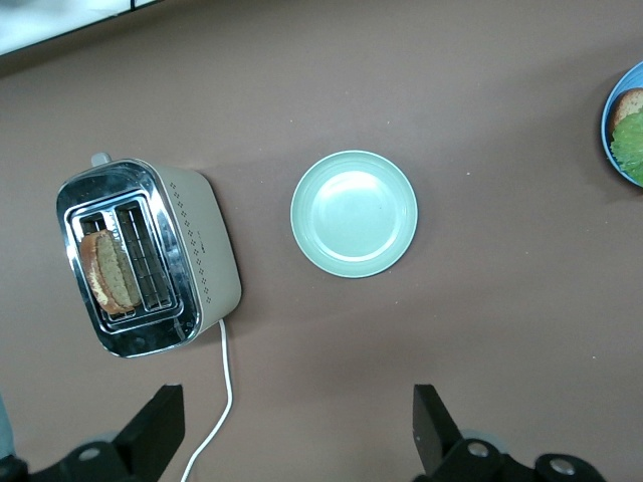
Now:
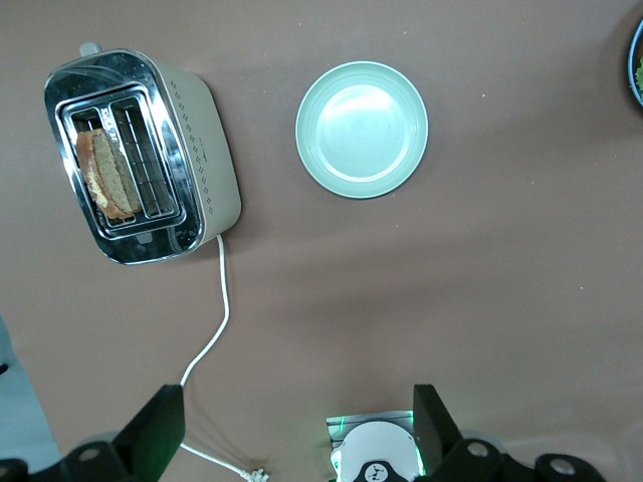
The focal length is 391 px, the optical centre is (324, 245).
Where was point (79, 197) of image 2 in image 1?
[83, 294]
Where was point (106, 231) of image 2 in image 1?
[108, 325]
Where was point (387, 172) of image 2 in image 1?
[381, 250]
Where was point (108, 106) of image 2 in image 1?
[112, 209]
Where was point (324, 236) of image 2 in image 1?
[324, 315]
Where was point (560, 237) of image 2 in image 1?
[563, 305]
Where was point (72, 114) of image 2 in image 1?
[80, 218]
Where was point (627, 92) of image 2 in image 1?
[606, 163]
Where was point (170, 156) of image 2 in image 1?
[168, 251]
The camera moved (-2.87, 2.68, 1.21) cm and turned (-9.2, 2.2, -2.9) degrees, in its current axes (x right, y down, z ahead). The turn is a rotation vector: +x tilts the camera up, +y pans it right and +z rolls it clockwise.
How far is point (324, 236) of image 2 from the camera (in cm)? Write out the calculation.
In image 1: (324, 315)
Lens distortion: small
With the camera's turn undone = (324, 315) rotated by (9.2, -2.2, 2.9) degrees = (307, 251)
Shift in x = 307 − 324 = -17 px
Pixels from centre = 307 − 324 = -17 px
Depth = (focal length × move right − pixels from centre × move ahead) / shift = (391 × (-2.87) − (-17) × 1.21) / (-17) = (-1122.17 − (-20.57)) / (-17) = -1101.6 / (-17) = 64.8 cm
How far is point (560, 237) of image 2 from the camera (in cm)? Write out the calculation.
In image 1: (563, 305)
Lens distortion: small
With the camera's turn undone = (563, 305) rotated by (9.2, -2.2, 2.9) degrees = (538, 252)
Shift in x = 538 − 560 = -22 px
Pixels from centre = 538 − 324 = 214 px
Depth = (focal length × move right − pixels from centre × move ahead) / shift = (391 × (-2.87) − 214 × 1.21) / (-22) = (-1122.17 − 258.94) / (-22) = -1381.11 / (-22) = 62.8 cm
